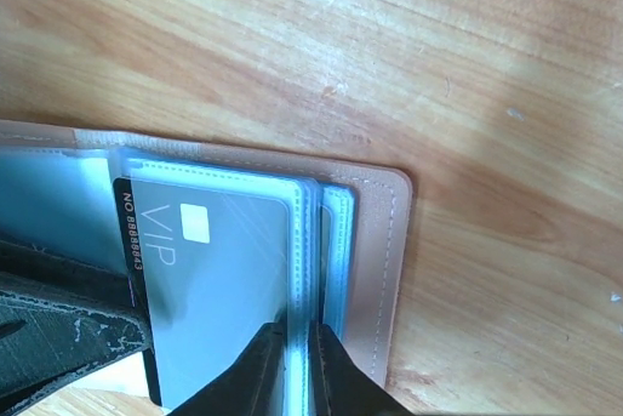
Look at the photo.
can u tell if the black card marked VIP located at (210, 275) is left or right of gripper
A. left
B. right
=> A
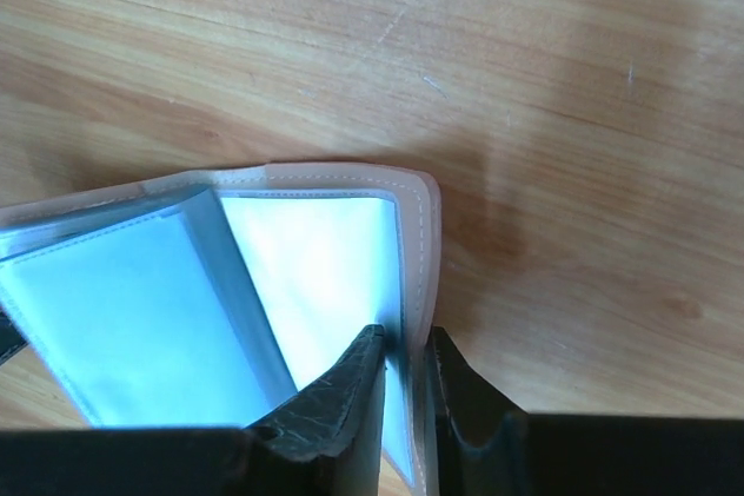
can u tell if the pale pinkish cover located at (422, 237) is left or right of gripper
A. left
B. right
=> B
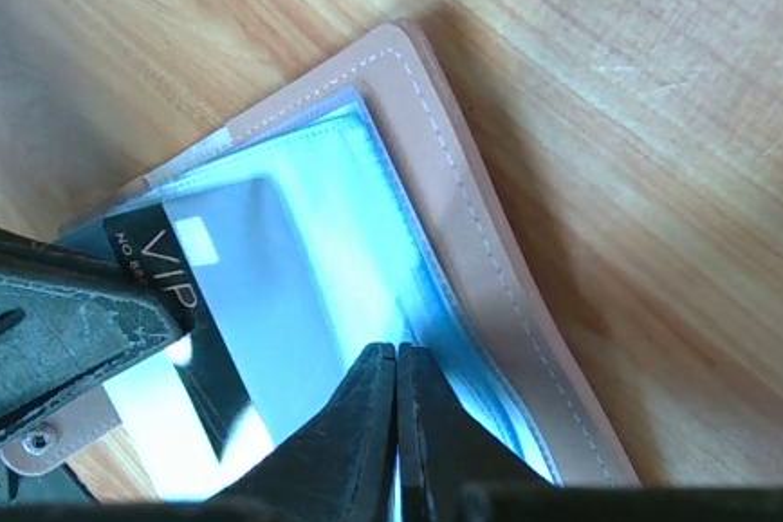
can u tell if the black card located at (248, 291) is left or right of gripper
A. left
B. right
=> A
